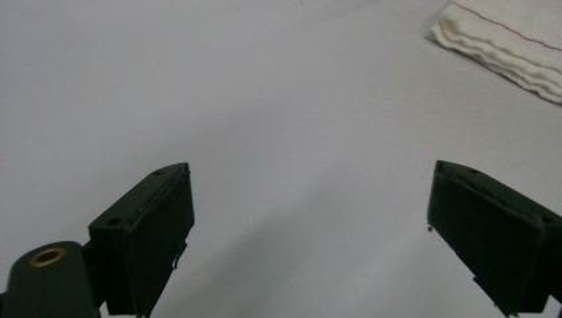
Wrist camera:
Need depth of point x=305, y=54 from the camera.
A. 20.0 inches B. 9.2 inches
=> B.
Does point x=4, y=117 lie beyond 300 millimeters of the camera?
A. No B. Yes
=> A.
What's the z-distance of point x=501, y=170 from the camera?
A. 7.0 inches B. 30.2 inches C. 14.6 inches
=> A.
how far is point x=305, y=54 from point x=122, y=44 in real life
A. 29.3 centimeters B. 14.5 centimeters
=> B.
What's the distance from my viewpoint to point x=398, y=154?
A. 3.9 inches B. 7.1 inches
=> B.
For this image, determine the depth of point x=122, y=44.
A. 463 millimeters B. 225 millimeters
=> B.
